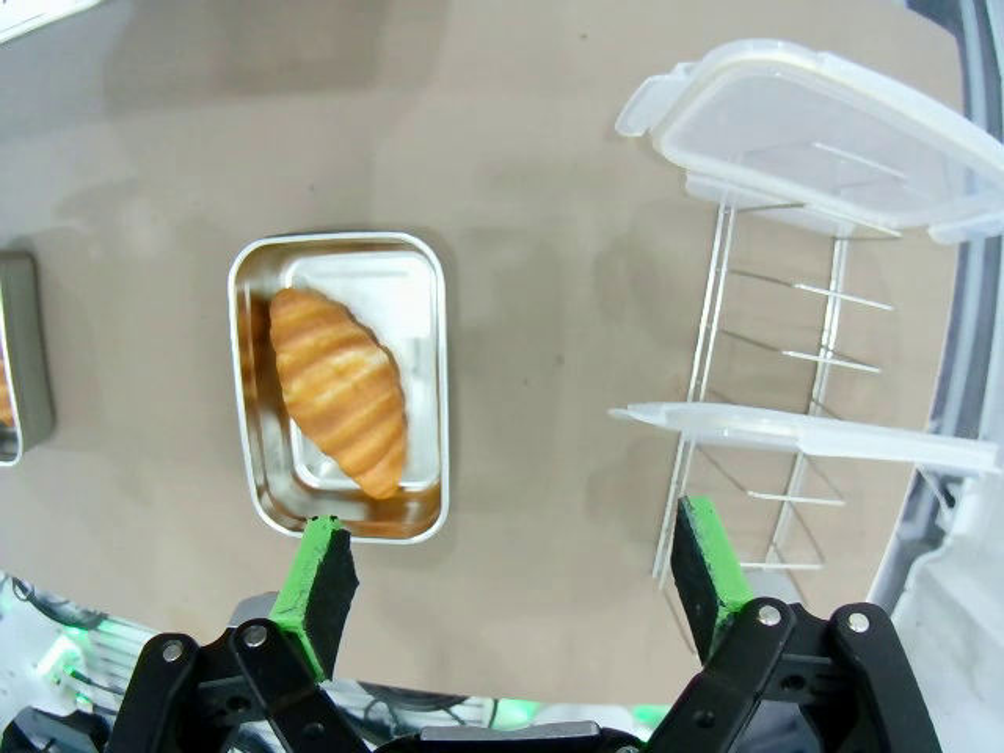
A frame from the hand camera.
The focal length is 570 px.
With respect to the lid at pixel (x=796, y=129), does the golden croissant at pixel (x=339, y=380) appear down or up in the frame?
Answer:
down
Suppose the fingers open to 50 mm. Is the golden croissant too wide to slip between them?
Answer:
yes
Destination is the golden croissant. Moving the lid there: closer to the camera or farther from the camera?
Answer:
farther
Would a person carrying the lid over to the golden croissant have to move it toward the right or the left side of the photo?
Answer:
left
